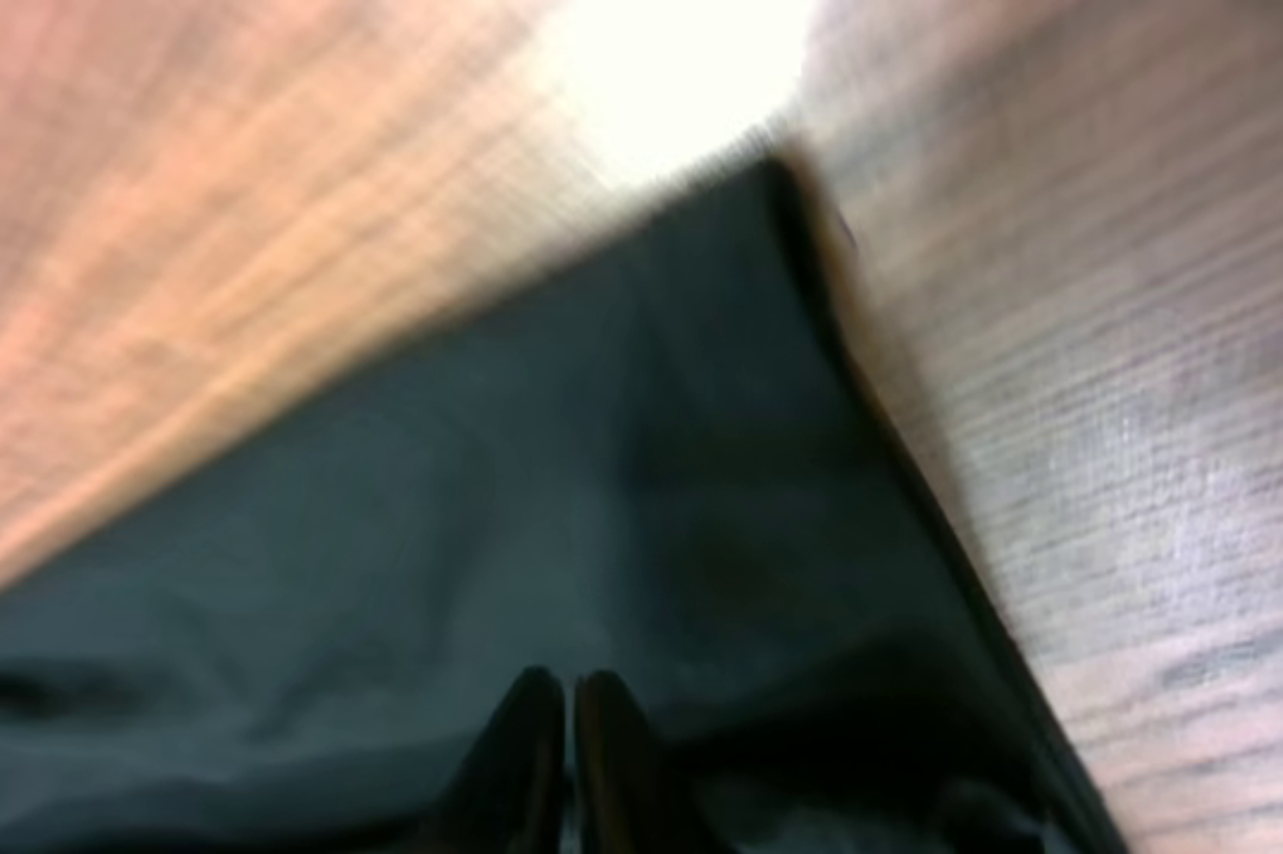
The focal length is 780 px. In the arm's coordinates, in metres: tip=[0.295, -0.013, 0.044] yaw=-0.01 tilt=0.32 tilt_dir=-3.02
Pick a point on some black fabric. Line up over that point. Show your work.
Black fabric: pixel (602, 487)
Going straight down, the gripper lands at: (655, 503)
Offset right in the image: about -0.010 m
Offset up in the image: about 0.001 m
Image right, in the arm's axes = (cos(yaw), sin(yaw)) = (cos(-0.01), sin(-0.01)) = (1.000, -0.010)
Image up, in the arm's axes = (-sin(yaw), cos(yaw)) = (0.010, 1.000)
Move = offset right * image right + offset up * image up = -0.010 * (1.000, -0.010) + 0.001 * (0.010, 1.000) = (-0.010, 0.001) m
New position = tip + move = (0.295, -0.013) + (-0.010, 0.001) = (0.285, -0.012) m
Length of the move = sqrt((-0.010)^2 + 0.001^2) = 0.010 m
Lined up already (within 0.02 m)? 0.010 < 0.02, so yes
